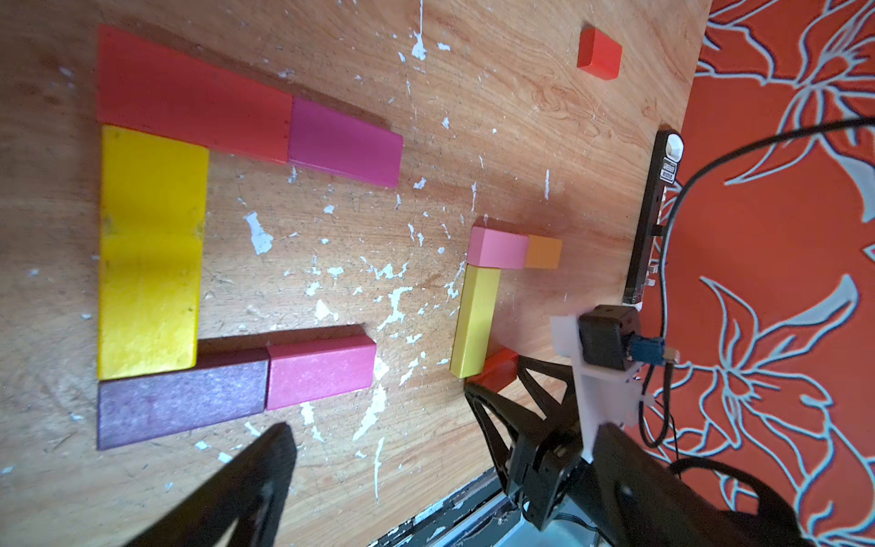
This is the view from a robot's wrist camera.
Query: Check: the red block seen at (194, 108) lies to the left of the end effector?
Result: Yes.
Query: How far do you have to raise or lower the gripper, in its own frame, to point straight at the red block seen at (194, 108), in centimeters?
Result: up 8.5
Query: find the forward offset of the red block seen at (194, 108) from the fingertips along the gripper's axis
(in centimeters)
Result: 6.9
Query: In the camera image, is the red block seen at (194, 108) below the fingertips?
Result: No.
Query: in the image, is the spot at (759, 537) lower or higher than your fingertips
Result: Lower.
